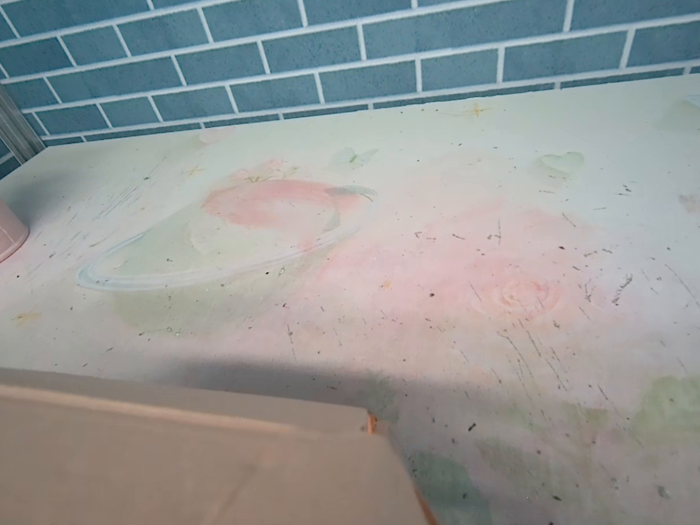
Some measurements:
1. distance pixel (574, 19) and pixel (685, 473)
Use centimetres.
Approx. 43.0 centimetres
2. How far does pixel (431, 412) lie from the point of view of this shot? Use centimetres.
Approx. 20.3 centimetres
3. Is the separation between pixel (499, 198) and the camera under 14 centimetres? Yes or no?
No
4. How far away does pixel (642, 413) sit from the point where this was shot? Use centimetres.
Approx. 18.3 centimetres
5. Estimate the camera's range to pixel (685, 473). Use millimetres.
Approx. 162 millimetres
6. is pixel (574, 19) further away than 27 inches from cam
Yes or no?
No
